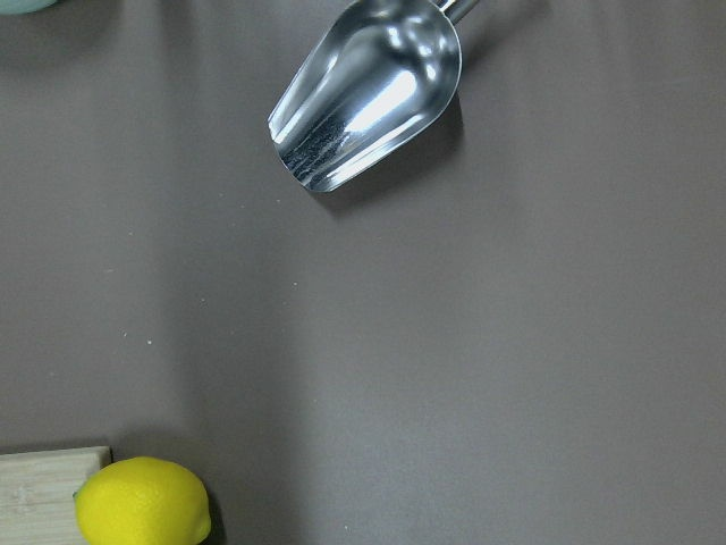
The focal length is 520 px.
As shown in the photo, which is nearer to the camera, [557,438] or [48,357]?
[557,438]

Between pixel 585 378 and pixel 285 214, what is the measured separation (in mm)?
249

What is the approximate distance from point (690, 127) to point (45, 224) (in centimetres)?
48.6

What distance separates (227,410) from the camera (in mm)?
392

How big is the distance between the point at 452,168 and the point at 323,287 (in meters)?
0.129

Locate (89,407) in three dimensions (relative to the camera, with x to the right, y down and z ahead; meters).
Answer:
(-0.210, 0.104, 0.399)

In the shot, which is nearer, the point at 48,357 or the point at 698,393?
the point at 698,393

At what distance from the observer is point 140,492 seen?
340 millimetres

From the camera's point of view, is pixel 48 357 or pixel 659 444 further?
pixel 48 357

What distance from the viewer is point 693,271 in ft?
1.225

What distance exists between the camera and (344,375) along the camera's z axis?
387 millimetres

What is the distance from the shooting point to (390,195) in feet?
1.273

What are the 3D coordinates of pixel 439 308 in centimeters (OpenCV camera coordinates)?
(5.5, 2.7, 38.4)

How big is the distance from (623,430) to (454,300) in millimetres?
151

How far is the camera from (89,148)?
0.404 m

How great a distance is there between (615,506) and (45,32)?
21.96 inches

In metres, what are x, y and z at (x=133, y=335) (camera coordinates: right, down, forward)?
(-0.175, 0.049, 0.398)

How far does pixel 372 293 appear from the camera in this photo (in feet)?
1.271

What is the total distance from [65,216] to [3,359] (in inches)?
4.75

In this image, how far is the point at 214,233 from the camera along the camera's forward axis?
0.396 meters

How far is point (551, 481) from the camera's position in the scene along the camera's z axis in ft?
1.234
